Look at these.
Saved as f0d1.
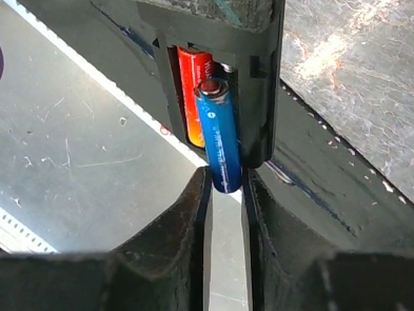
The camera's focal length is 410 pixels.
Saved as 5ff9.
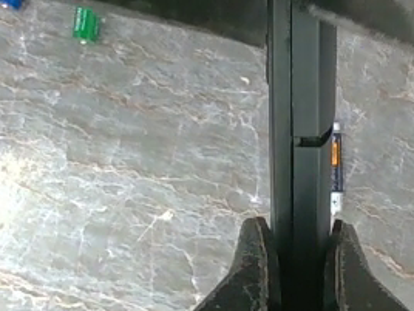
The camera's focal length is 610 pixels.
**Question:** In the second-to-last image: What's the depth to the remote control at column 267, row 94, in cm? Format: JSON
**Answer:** {"answer_cm": 11.2}

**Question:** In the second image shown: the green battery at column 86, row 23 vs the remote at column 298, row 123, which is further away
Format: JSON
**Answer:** {"answer": "green battery"}

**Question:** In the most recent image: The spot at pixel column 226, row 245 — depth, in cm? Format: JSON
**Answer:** {"answer_cm": 28.7}

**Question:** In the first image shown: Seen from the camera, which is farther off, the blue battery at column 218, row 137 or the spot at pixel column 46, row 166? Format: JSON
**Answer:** {"answer": "spot at pixel column 46, row 166"}

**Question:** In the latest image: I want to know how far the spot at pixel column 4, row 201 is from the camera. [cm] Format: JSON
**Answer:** {"answer_cm": 28.6}

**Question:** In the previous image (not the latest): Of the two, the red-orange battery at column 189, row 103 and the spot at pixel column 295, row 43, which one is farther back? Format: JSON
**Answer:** {"answer": "spot at pixel column 295, row 43"}

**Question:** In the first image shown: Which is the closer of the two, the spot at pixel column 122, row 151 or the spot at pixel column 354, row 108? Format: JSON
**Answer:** {"answer": "spot at pixel column 354, row 108"}

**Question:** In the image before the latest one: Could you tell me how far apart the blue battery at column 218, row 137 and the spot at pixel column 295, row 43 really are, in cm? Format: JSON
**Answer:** {"answer_cm": 18.2}

